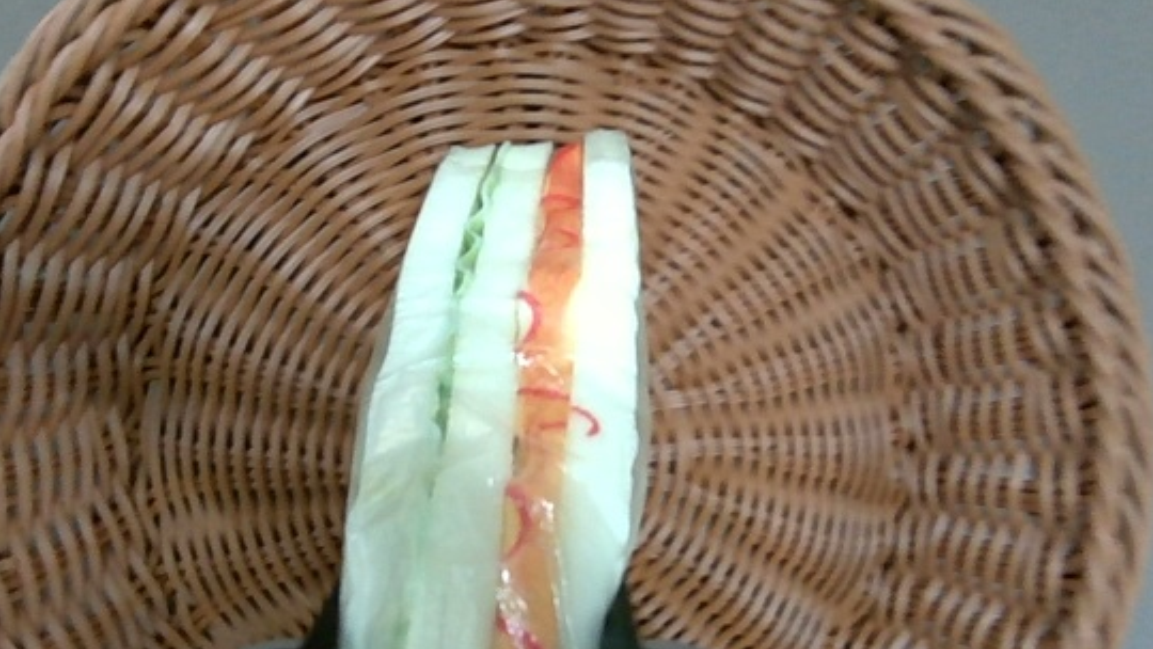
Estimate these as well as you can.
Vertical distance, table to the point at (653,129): 1.6 cm.
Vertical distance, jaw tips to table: 8.2 cm.
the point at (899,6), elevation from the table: 6.0 cm.
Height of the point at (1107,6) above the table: 0.0 cm.
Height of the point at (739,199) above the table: 1.7 cm.
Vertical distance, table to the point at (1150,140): 0.0 cm.
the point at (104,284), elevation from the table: 2.4 cm.
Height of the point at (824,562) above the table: 1.6 cm.
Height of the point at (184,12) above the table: 5.0 cm.
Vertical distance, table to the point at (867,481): 1.6 cm.
